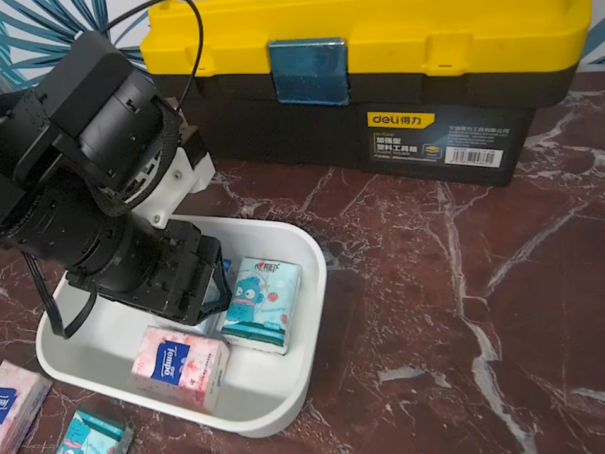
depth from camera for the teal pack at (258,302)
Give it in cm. 36.7 centimetres
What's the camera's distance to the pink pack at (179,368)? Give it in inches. 13.3 inches
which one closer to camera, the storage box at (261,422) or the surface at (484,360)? the storage box at (261,422)
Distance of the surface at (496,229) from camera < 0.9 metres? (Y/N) Y
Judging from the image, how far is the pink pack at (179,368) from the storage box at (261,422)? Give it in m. 0.098 metres
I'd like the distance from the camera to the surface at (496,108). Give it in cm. 37.5 centimetres
